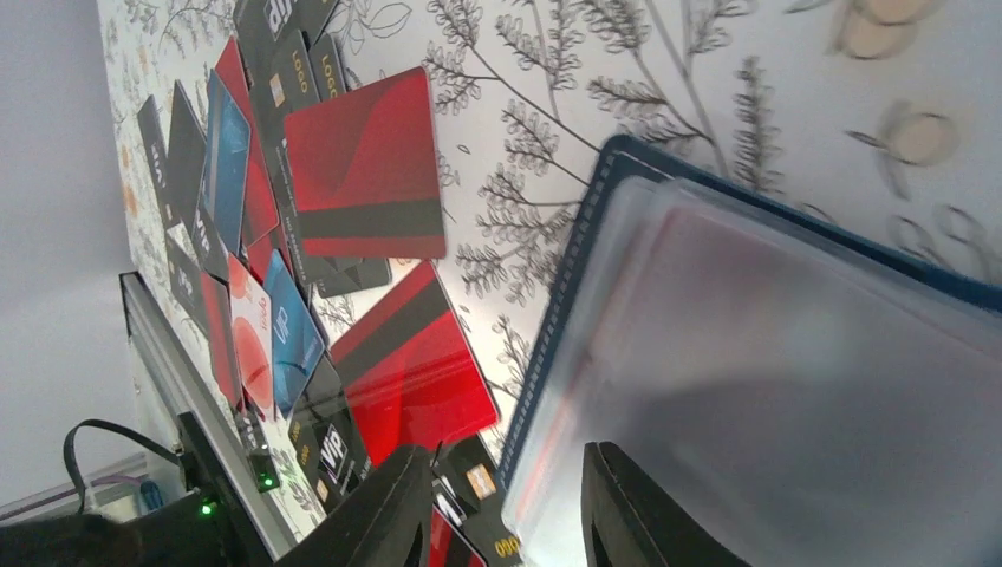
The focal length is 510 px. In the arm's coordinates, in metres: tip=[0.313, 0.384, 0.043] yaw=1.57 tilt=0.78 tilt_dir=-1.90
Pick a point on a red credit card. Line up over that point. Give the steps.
Red credit card: at (415, 389)
Where the gripper would land: (589, 424)
Error right in the image ≈ -0.076 m
Error up in the image ≈ -0.016 m, after correcting for the viewing angle (in raw pixels, the point is above the landing spot)
Image right, in the arm's axes = (cos(yaw), sin(yaw)) = (cos(1.57), sin(1.57)) = (0.001, 1.000)
Image up, in the arm's axes = (-sin(yaw), cos(yaw)) = (-1.000, 0.001)
Move = error right × image right + error up × image up = -0.076 × (0.001, 1.000) + (-0.016) × (-1.000, 0.001) = (0.016, -0.076) m
Goal = tip + move = (0.313, 0.384) + (0.016, -0.076) = (0.329, 0.308) m
Length of the move = √(0.016² + (-0.076)²) = 0.078 m
Lined up before the move (within 0.02 m)? 0.078 ≥ 0.02, so no
